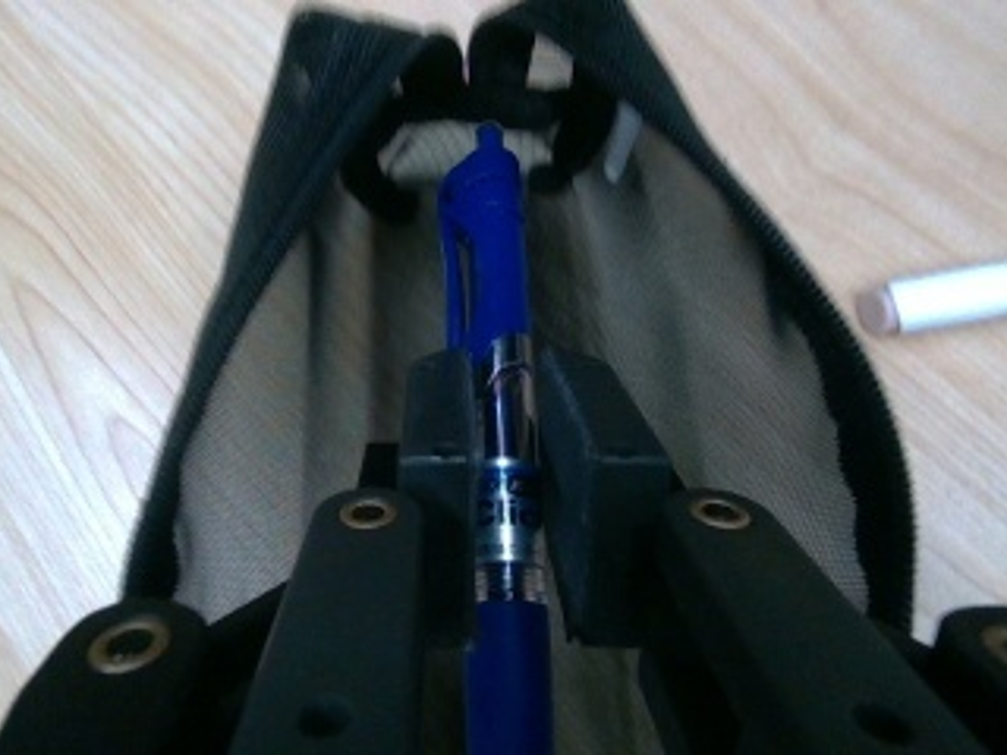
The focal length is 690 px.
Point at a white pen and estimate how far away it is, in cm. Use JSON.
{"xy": [955, 297], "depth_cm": 15.3}
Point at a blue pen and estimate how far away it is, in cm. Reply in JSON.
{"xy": [508, 696], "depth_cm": 9.0}
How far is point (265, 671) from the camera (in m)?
0.052
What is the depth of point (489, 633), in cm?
9.2
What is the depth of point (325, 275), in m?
0.172
